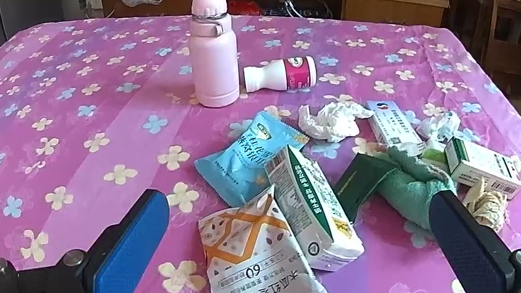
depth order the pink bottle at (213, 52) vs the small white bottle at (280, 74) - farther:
The small white bottle
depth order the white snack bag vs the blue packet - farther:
The blue packet
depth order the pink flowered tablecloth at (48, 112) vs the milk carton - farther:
The pink flowered tablecloth
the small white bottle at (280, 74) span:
112 mm
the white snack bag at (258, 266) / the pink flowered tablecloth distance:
461 mm
